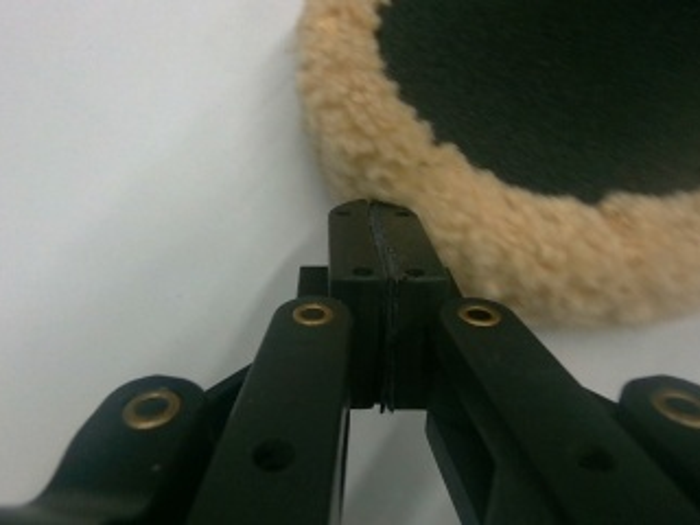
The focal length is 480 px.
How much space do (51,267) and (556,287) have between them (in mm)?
117

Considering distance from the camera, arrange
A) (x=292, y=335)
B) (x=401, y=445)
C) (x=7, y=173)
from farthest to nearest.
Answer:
(x=7, y=173)
(x=401, y=445)
(x=292, y=335)

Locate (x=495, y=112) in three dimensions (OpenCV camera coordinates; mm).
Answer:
(37, -39, 123)

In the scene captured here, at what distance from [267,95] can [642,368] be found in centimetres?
11.7

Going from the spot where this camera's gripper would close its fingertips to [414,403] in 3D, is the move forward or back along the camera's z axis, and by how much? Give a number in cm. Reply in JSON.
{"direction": "back", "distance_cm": 2.6}

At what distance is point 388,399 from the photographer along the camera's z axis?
83 millimetres

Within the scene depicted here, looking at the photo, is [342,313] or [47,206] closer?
[342,313]

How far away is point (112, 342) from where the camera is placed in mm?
106

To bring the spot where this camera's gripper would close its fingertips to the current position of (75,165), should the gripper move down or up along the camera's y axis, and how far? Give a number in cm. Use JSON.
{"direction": "up", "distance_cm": 2.1}

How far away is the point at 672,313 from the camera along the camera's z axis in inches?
4.11

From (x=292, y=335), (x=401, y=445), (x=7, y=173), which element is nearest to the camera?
(x=292, y=335)

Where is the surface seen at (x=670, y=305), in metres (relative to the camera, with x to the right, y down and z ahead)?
(0.070, 0.009, 0.104)

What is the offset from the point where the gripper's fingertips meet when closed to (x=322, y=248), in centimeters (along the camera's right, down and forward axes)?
(-0.9, 0.1, 0.8)

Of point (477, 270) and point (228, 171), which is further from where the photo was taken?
point (228, 171)

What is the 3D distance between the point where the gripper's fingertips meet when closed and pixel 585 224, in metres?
0.052

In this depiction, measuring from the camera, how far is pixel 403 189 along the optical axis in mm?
108

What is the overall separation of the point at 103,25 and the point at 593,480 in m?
0.169

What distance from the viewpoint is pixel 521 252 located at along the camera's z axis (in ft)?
0.345

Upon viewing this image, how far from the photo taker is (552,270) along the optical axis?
4.11 inches

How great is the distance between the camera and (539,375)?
62 mm

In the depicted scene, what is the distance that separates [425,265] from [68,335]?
0.082m

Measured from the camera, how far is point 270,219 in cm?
12.1

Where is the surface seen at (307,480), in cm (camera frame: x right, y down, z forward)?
(-0.4, 2.2, 4.8)

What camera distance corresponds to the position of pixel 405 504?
97 millimetres

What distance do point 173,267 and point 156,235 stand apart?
1.0 centimetres

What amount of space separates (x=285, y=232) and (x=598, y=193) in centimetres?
7.7
